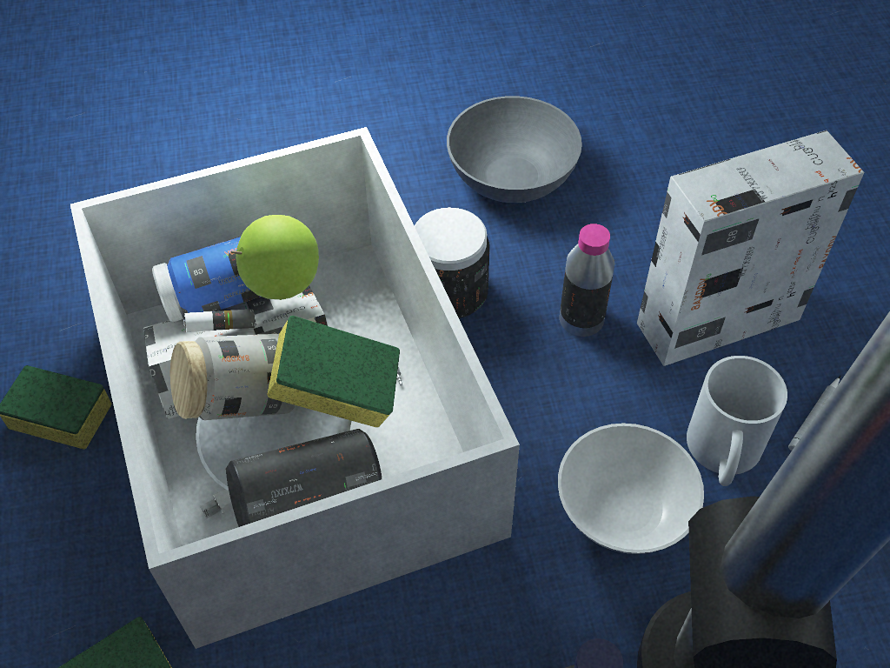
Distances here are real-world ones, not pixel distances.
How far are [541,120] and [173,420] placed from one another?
563mm

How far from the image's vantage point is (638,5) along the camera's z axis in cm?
144.5

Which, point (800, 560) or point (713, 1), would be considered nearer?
point (800, 560)

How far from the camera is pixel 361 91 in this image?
1343mm

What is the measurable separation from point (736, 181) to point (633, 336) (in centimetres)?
23.1

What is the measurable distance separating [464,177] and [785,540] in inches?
25.81

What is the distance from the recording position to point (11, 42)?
141.1 cm

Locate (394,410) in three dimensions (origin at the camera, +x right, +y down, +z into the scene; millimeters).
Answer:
(-52, 78, 1047)

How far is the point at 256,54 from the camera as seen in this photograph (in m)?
1.390

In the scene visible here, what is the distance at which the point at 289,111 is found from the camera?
4.335ft

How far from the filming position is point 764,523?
0.645 meters

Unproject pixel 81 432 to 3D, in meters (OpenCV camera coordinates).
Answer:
(-0.356, 0.097, 1.009)

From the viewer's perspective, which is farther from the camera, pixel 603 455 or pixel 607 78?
pixel 607 78

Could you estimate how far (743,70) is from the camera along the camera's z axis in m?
1.360

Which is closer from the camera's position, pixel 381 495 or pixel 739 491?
pixel 381 495

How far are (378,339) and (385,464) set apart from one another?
15.3cm

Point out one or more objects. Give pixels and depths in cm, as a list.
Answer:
- jar [458,256]: 104.7 cm
- mug [741,399]: 102.0 cm

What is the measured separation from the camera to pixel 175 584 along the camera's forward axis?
0.803 meters
